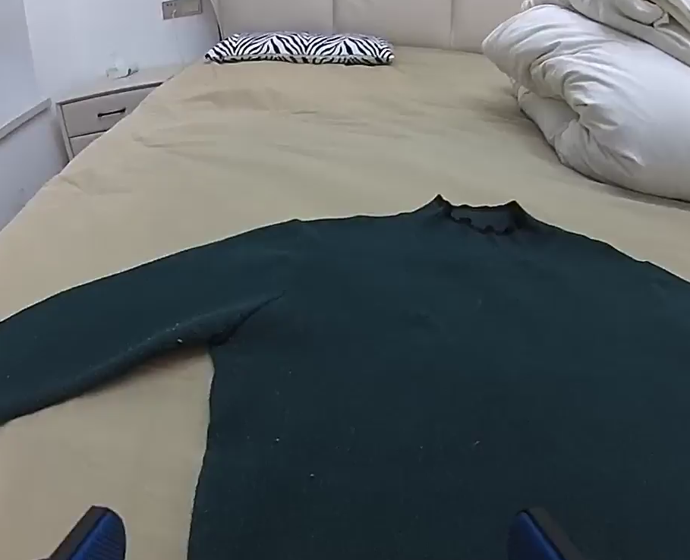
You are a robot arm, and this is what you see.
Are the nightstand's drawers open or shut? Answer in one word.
Shut

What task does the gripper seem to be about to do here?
Probably folding the dark green top

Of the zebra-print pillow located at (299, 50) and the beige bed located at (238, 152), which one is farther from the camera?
the zebra-print pillow

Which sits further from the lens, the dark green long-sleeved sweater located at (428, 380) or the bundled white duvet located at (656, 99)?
the bundled white duvet

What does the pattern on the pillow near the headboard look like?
It has black and white zebra-like stripes.

